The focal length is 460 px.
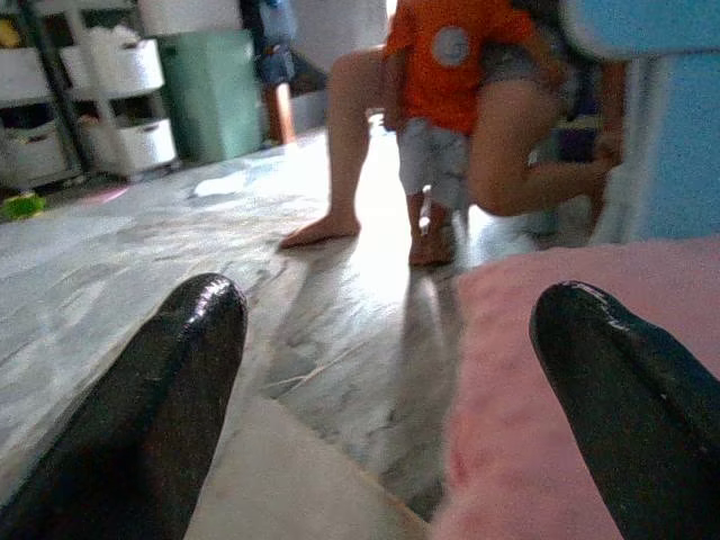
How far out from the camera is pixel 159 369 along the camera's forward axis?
0.214 feet

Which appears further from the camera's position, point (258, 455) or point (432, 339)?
point (432, 339)

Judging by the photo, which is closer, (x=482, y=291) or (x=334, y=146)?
(x=482, y=291)

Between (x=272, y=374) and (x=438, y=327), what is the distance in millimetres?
310

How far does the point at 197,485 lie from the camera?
0.077 metres

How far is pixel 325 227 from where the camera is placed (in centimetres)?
119.7

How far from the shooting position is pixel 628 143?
30.1 centimetres

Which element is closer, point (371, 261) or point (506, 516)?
point (506, 516)

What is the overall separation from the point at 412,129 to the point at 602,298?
0.985 metres

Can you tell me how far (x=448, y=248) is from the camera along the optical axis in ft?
3.548

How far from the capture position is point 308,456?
60.9 cm

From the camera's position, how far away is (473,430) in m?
0.183

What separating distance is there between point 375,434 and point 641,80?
1.701 ft

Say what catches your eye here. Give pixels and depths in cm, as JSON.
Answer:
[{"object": "orange shirt", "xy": [450, 68], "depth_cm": 94.7}]

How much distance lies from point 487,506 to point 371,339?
26.91 inches

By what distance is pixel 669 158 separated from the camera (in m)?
0.279

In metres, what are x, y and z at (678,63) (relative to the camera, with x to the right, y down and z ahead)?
(0.181, -0.120, 0.258)

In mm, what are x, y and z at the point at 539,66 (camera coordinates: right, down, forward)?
(358, -419, 917)
